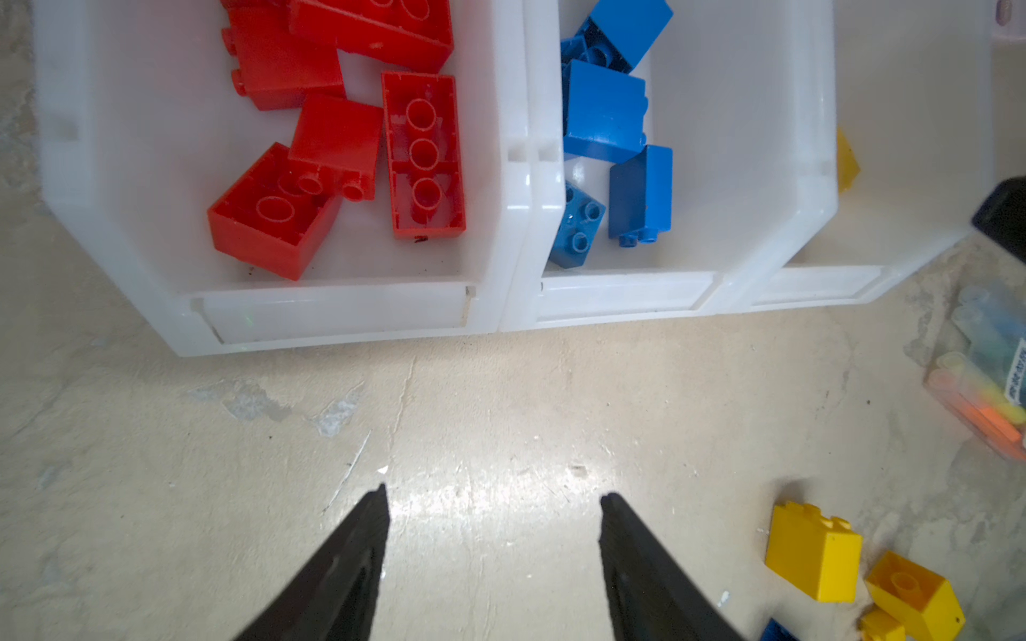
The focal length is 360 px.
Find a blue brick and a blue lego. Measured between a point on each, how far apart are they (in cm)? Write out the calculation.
Blue brick: pixel (604, 96), depth: about 16.2 cm
Blue lego: pixel (639, 179), depth: about 18.1 cm
Gap in the image plane: about 3.7 cm
Depth gap = 18.1 - 16.2 = 1.9 cm
Straight-line distance = sqrt(gap in the image plane^2 + depth gap^2) = sqrt(3.7^2 + 1.9^2) = 4.2 cm
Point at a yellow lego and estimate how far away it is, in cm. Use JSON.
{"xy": [814, 553], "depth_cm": 21.8}
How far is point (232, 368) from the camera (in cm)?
15.9
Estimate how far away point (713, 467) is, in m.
0.227
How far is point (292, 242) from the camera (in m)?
0.145
